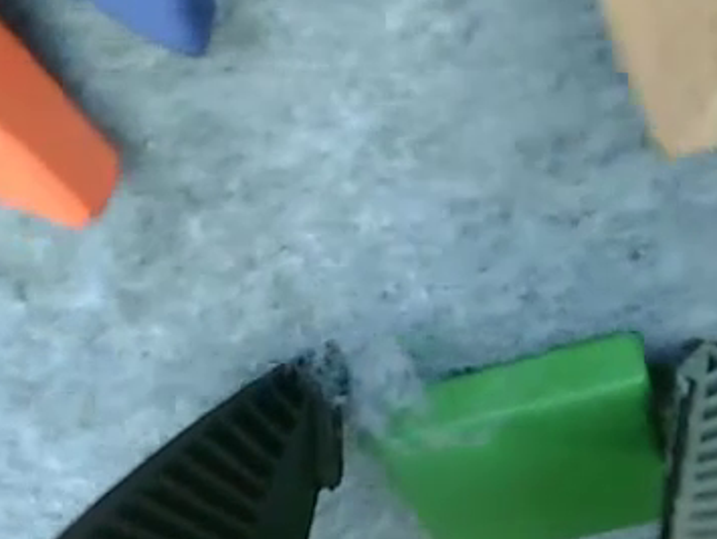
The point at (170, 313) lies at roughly 0.118 meters from the camera.
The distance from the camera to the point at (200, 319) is 0.119 meters.
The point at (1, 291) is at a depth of 0.113 meters.
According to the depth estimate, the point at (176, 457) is 0.103 meters from the camera.
